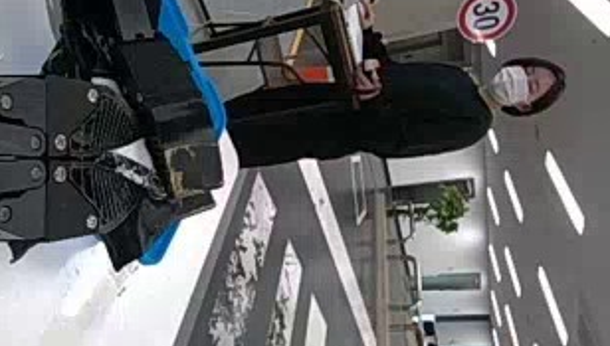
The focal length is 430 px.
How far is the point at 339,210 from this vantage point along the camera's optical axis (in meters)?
5.71

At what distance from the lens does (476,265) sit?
8730 millimetres

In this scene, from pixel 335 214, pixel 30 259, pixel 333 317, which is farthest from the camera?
pixel 335 214

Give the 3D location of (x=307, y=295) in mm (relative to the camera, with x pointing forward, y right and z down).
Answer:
(3887, 17, 1090)

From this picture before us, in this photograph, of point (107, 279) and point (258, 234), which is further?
point (258, 234)

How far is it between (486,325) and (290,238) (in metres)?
6.57

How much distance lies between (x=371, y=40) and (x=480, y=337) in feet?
27.08

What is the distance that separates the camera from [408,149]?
4.854 ft

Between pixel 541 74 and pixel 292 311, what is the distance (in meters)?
2.55

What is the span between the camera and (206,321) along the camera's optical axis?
218.6 cm

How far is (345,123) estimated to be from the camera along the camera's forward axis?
144.7 centimetres

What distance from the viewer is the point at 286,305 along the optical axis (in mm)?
3290

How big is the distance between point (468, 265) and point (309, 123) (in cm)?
822.2

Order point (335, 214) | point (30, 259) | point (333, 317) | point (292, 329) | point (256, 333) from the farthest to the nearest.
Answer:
1. point (335, 214)
2. point (333, 317)
3. point (292, 329)
4. point (256, 333)
5. point (30, 259)

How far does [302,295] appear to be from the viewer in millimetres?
3720

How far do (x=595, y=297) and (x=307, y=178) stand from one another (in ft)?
11.30

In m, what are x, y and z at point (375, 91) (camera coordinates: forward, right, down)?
(1.366, 0.219, -0.259)

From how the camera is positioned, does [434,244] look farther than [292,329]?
Yes

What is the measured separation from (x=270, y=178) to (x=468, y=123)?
6.729 ft

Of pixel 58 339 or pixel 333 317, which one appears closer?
pixel 58 339

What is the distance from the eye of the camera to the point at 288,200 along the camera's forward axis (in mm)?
3708

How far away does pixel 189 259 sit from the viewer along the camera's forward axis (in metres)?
0.69

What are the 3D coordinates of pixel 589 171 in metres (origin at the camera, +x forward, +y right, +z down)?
(4.676, 2.978, -0.028)
